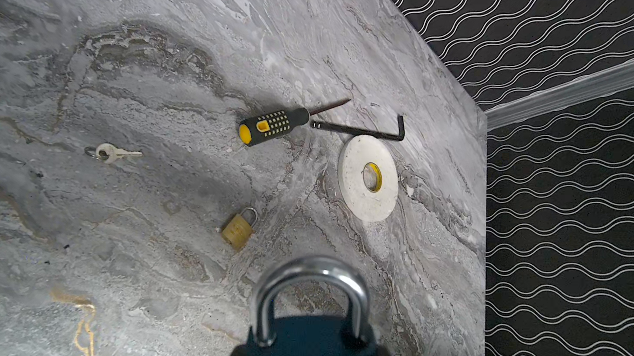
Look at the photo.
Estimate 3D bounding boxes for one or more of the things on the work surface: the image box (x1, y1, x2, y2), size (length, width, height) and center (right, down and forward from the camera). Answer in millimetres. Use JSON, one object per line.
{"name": "black yellow screwdriver", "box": [239, 99, 351, 146], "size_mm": [129, 24, 28], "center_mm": [-33, -58, 339]}

